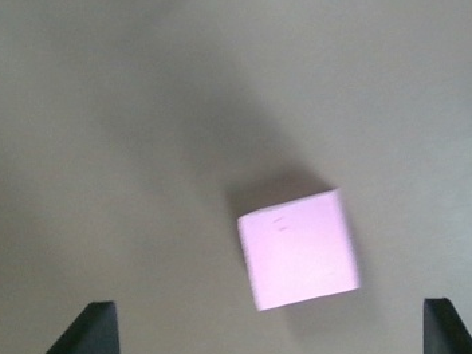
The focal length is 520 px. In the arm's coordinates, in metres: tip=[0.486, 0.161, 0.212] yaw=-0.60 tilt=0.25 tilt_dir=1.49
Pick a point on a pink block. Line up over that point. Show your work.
Pink block: pixel (298, 250)
Where the gripper would land: (318, 238)
Error right in the image: about -0.013 m
Error up in the image: about -0.008 m
Image right, in the arm's axes = (cos(yaw), sin(yaw)) = (cos(-0.60), sin(-0.60)) = (0.825, -0.565)
Image up, in the arm's axes = (-sin(yaw), cos(yaw)) = (0.565, 0.825)
Move = error right * image right + error up * image up = -0.013 * (0.825, -0.565) + (-0.008) * (0.565, 0.825) = (-0.015, 0.001) m
Target = tip + move = (0.486, 0.161) + (-0.015, 0.001) = (0.471, 0.162) m
Distance to move = sqrt((-0.015)^2 + 0.001^2) = 0.015 m
Lined up to begin with (within 0.02 m)? 0.015 < 0.02, so yes
